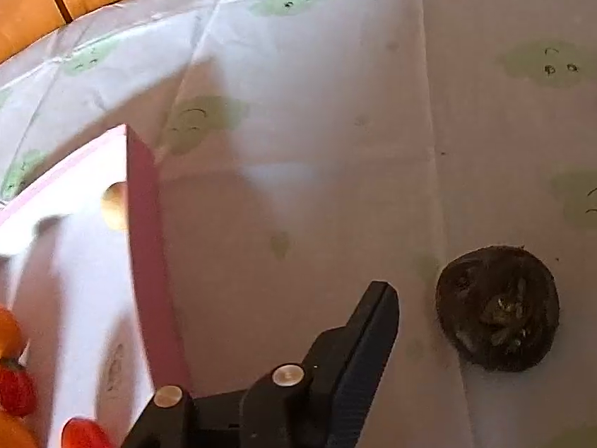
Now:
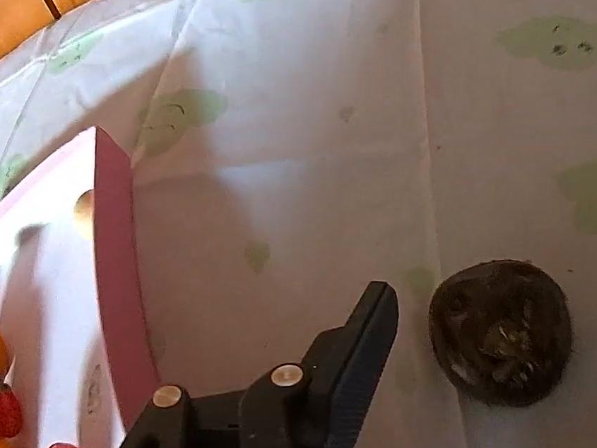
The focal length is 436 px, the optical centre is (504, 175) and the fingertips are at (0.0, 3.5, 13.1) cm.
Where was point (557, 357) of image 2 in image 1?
[546, 327]
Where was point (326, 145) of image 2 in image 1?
[341, 149]
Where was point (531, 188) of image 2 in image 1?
[525, 189]
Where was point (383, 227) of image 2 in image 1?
[394, 221]
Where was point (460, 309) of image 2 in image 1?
[464, 285]
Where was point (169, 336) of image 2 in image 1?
[194, 316]
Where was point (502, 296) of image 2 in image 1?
[500, 274]
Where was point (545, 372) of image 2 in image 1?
[536, 339]
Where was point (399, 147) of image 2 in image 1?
[408, 151]
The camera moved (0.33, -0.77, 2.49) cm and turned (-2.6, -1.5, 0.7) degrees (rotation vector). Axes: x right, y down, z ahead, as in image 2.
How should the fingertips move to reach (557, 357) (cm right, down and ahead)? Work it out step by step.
Same point in image 1: (546, 327)
Lens distortion: too large to triangulate
Depth by eye ≈ 11.8 cm
Right of the camera ≈ 1.5 cm
Down from the camera ≈ 5.3 cm
Offset = (right, down, depth) - fingertips = (1.5, 5.3, 11.8) - (0.0, 3.5, 13.1) = (1.5, 1.8, -1.3) cm
Is that point where the fingertips would close? maybe
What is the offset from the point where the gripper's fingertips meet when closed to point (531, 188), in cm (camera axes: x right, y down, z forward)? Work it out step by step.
Same point in image 1: (525, 189)
Lens distortion: small
With the camera's turn undone = (525, 189) rotated by (2.6, 1.5, -0.7) degrees = (536, 169)
Disparity in y = 169 - 188 = -19 px
Pixels from centre = 169 - 175 = -6 px
Depth = (focal length · move down - pixels from centre · move ahead) / disparity = (436 · (-0.77) - (-6) · 2.49) / (-19) = (-335.72 - (-14.94)) / (-19) = -320.78 / (-19) = 16.9 cm
Right of the camera = (x - centre x) · depth / focal length = (531 - 504) · 16.9 / 436 = 1.0 cm
Down from the camera = (y - centre y) · depth / focal length = (188 - 175) · 16.9 / 436 = 0.5 cm
Offset = (right, down, depth) - fingertips = (1.0, 0.5, 16.9) - (0.0, 3.5, 13.1) = (1.0, -3.0, 3.8) cm
Is that point where the fingertips would close? no
